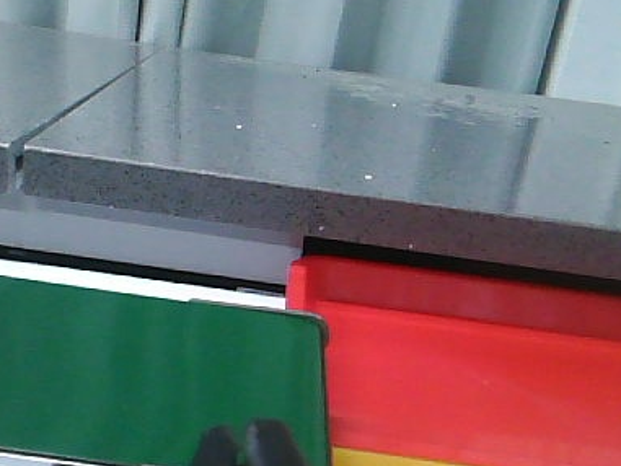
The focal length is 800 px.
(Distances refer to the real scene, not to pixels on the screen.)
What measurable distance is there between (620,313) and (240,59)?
2.221 ft

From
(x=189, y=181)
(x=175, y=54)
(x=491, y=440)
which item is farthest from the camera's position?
(x=175, y=54)

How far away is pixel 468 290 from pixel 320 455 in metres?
0.32

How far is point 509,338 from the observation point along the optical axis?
2.028ft

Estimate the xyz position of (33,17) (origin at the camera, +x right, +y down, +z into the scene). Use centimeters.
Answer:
(-41.9, -32.7, 120.4)

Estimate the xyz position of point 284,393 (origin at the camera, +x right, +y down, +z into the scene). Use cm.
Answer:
(-1.2, 7.4, 36.9)

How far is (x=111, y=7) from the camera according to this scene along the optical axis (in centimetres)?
116.8

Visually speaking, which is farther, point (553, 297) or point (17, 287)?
point (553, 297)

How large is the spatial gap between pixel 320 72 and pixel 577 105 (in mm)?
354

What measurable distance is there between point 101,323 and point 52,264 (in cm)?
25.2

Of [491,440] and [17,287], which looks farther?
[491,440]

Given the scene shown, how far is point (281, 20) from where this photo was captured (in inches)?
48.48

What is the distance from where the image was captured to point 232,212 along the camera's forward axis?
0.60m

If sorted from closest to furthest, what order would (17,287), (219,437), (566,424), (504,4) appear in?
(219,437)
(17,287)
(566,424)
(504,4)

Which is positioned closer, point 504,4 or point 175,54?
point 175,54

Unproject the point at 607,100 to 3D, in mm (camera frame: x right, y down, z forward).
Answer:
(424, -190, 1216)

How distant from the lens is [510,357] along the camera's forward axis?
1.923 feet

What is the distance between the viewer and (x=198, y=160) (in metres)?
0.62

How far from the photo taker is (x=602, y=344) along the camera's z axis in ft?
2.07

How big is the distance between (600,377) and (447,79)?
74.9cm

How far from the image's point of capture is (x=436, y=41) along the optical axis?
48.12 inches

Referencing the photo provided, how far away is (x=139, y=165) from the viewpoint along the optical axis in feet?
1.94

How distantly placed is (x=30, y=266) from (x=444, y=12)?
798 mm
